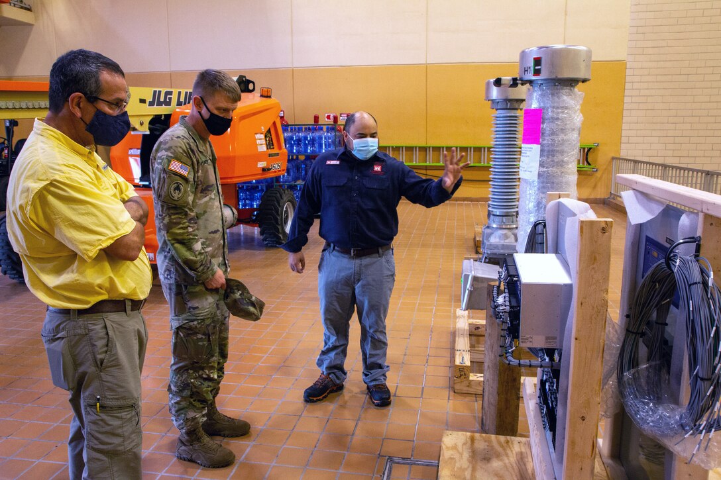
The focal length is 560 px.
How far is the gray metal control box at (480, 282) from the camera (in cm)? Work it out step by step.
Edge pixels: (480, 261), (480, 310)
Physical size ≈ 24.1 cm
Apparent size = 310 - 261 = 49 px
Distance from the camera = focal length · physical size / apparent size = 560 · 24.1 / 49 = 275.4 cm
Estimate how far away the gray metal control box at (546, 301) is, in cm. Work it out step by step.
Edge pixels: (542, 253), (548, 348)
Physical size ≈ 31.8 cm
Apparent size = √((548 - 542)² + (348 - 253)²) = 95 px
Distance from the camera = focal length · physical size / apparent size = 560 · 31.8 / 95 = 187.5 cm
